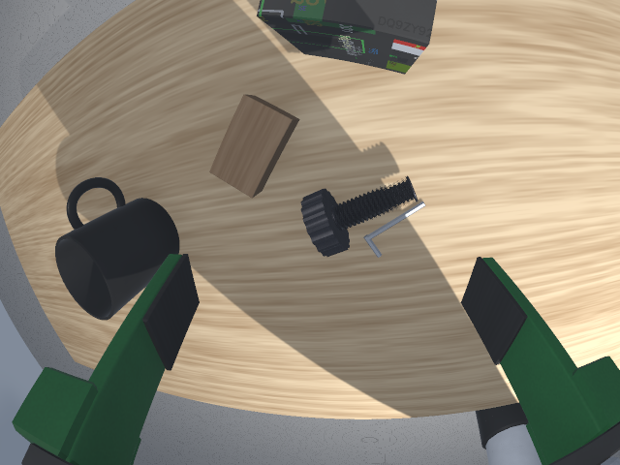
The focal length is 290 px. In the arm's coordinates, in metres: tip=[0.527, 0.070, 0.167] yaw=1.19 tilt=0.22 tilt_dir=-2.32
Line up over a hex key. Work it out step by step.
Hex key: pixel (388, 226)
Going straight down, the gripper lands at: (358, 183)
Offset right in the picture ≈ 0.027 m
Offset up in the picture ≈ -0.031 m
Picture right, in the arm's axes = (cos(yaw), sin(yaw)) = (cos(1.19), sin(1.19)) = (0.372, 0.928)
Picture up, in the arm's axes = (-sin(yaw), cos(yaw)) = (-0.928, 0.372)
Move = offset right · picture right + offset up · picture up = 0.027 · (0.372, 0.928) + (-0.031) · (-0.928, 0.372) = (0.039, 0.014) m
Goal = tip + move = (0.527, 0.070) + (0.039, 0.014) = (0.566, 0.084) m
Length of the move = √(0.039² + 0.014²) = 0.041 m
Lined up before moving (within 0.02 m)? 0.041 ≥ 0.02, so no
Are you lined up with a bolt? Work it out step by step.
Bolt: pixel (345, 215)
Going straight down, the gripper lands at: (358, 183)
Offset right in the picture ≈ -0.006 m
Offset up in the picture ≈ -0.017 m
Picture right, in the arm's axes = (cos(yaw), sin(yaw)) = (cos(1.19), sin(1.19)) = (0.372, 0.928)
Picture up, in the arm's axes = (-sin(yaw), cos(yaw)) = (-0.928, 0.372)
Move = offset right · picture right + offset up · picture up = -0.006 · (0.372, 0.928) + (-0.017) · (-0.928, 0.372) = (0.014, -0.012) m
Goal = tip + move = (0.527, 0.070) + (0.014, -0.012) = (0.541, 0.058) m
Length of the move = √(0.014² + (-0.012)²) = 0.018 m
Lined up (within 0.02 m)? 0.018 < 0.02, so yes
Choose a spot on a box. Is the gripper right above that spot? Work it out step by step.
Box: pixel (355, 29)
Going straight down, the gripper lands at: (358, 183)
Offset right in the picture ≈ -0.001 m
Offset up in the picture ≈ 0.091 m
Picture right, in the arm's axes = (cos(yaw), sin(yaw)) = (cos(1.19), sin(1.19)) = (0.372, 0.928)
Picture up, in the arm's axes = (-sin(yaw), cos(yaw)) = (-0.928, 0.372)
Move = offset right · picture right + offset up · picture up = -0.001 · (0.372, 0.928) + 0.091 · (-0.928, 0.372) = (-0.085, 0.033) m
Goal = tip + move = (0.527, 0.070) + (-0.085, 0.033) = (0.442, 0.103) m
Length of the move = √((-0.085)² + 0.033²) = 0.091 m
Lined up (within 0.02 m)? 0.091 ≥ 0.02, so no
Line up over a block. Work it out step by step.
Block: pixel (253, 144)
Going straight down, the gripper lands at: (358, 183)
Offset right in the picture ≈ -0.077 m
Offset up in the picture ≈ 0.030 m
Picture right, in the arm's axes = (cos(yaw), sin(yaw)) = (cos(1.19), sin(1.19)) = (0.372, 0.928)
Picture up, in the arm's axes = (-sin(yaw), cos(yaw)) = (-0.928, 0.372)
Move = offset right · picture right + offset up · picture up = -0.077 · (0.372, 0.928) + 0.030 · (-0.928, 0.372) = (-0.056, -0.060) m
Goal = tip + move = (0.527, 0.070) + (-0.056, -0.060) = (0.471, 0.010) m
Length of the move = √((-0.056)² + (-0.060)²) = 0.082 m
Lined up before moving (within 0.02 m)? 0.082 ≥ 0.02, so no
